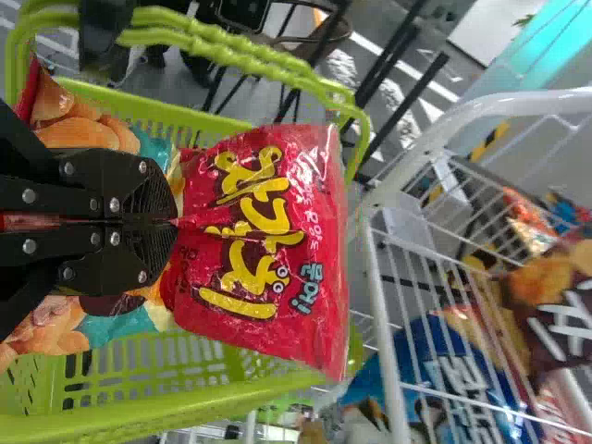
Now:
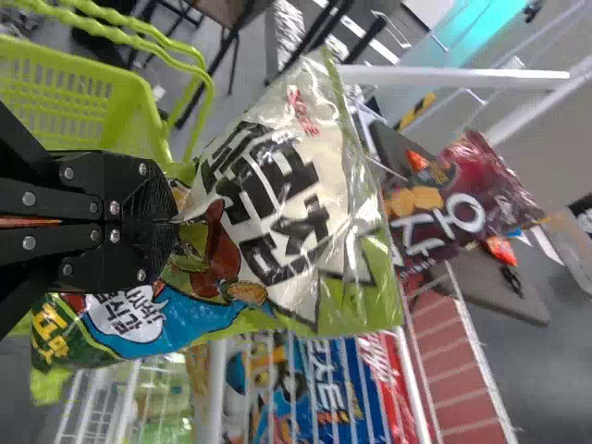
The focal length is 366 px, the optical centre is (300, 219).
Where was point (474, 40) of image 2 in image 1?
[551, 64]
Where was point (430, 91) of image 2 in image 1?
[505, 120]
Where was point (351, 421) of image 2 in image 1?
out of view
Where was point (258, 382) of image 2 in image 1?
out of view
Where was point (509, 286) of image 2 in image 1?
out of view
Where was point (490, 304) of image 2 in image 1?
out of view
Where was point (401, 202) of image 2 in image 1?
[588, 257]
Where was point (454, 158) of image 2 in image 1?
out of view
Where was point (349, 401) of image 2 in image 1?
out of view
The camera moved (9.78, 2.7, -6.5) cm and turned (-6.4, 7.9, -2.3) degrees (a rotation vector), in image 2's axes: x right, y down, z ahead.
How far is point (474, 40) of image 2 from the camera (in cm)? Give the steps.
Match in image 1: (551, 64)
Lens distortion: small
Without the rotation = (551, 64) rotated by (6.4, -7.9, 2.3) degrees = (500, 38)
Shift in x = 500 − 474 = 26 px
Pixels from centre = 500 − 300 = 200 px
Depth = (focal length × move right − pixels from centre × move ahead) / shift = (366 × 9.78 − 200 × (-6.5)) / 26 = (3579.48 − (-1300)) / 26 = 4879.48 / 26 = 187.7 cm
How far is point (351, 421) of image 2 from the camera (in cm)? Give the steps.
Match in image 1: out of view, so can't triangulate
Estimated depth ≈ 40.2 cm
